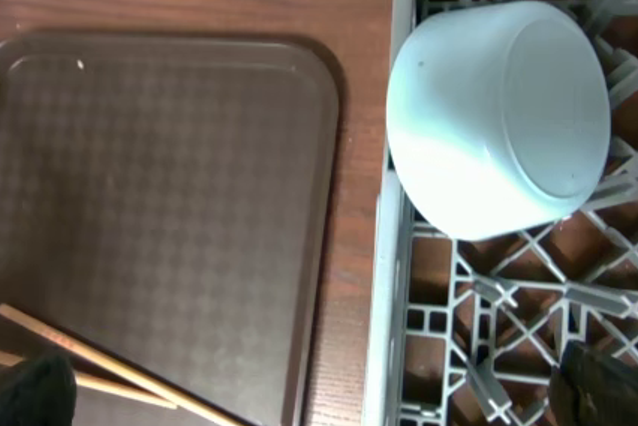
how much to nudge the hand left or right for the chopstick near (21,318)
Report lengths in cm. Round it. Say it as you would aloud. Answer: twenty-two centimetres to the left
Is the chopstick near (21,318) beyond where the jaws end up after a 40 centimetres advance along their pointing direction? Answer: no
